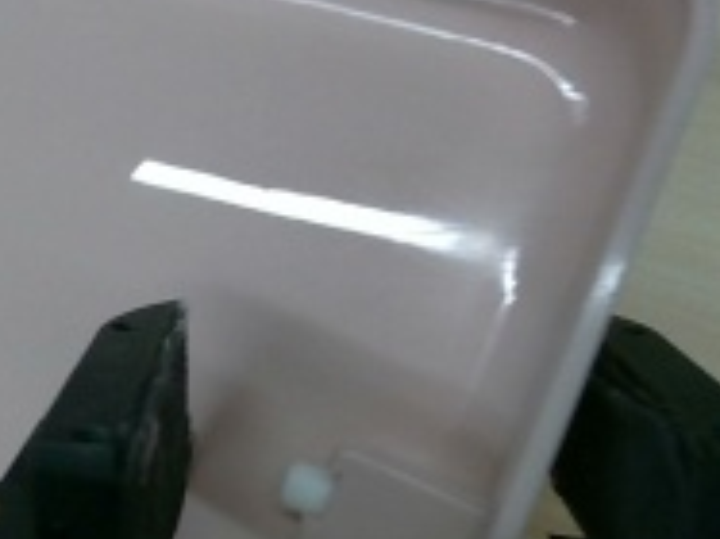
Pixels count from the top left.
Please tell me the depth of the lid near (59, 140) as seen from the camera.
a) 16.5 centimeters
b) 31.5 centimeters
a
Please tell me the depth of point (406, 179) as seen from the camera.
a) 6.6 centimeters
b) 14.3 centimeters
b
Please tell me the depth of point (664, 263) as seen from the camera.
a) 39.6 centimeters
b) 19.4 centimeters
b
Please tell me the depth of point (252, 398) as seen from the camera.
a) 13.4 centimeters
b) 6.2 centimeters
a
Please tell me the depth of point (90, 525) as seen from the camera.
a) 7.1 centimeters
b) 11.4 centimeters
a
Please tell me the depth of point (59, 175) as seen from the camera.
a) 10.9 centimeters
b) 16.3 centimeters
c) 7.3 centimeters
b
